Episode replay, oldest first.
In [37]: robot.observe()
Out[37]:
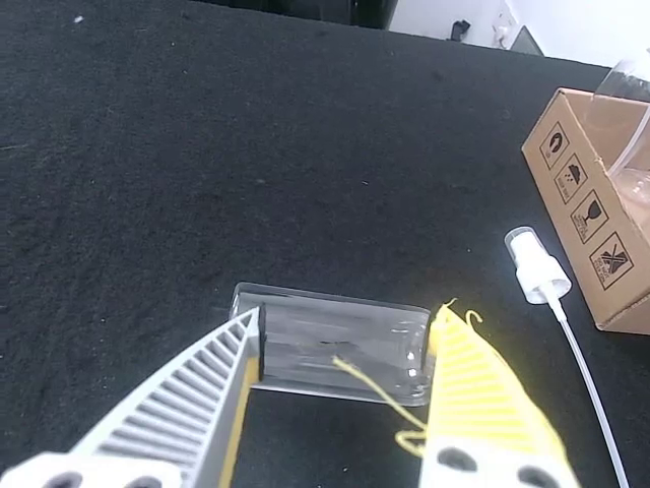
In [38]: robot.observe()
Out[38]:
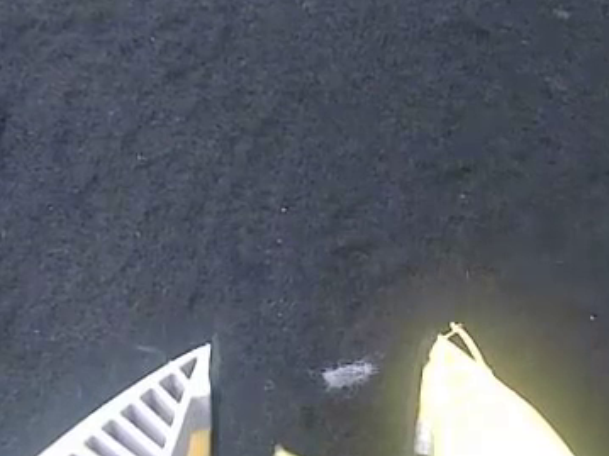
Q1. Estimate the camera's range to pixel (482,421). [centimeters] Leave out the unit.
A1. 11.0

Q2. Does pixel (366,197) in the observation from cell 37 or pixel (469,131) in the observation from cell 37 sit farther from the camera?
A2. pixel (469,131) in the observation from cell 37

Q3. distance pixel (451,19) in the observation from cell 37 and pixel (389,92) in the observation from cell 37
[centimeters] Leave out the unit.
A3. 119.2

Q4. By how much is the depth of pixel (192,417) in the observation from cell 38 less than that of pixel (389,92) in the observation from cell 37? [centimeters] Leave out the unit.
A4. 25.2

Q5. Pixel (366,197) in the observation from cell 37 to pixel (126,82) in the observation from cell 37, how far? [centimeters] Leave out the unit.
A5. 18.0

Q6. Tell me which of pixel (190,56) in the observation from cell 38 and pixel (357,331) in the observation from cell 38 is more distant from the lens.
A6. pixel (190,56) in the observation from cell 38

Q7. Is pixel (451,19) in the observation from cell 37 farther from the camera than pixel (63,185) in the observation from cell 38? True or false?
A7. True.

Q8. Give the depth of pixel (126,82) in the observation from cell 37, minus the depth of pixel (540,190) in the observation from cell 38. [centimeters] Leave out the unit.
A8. 9.0

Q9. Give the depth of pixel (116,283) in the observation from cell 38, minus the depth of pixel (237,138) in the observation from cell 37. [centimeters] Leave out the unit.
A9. -9.9

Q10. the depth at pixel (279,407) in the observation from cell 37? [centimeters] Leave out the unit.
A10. 20.0

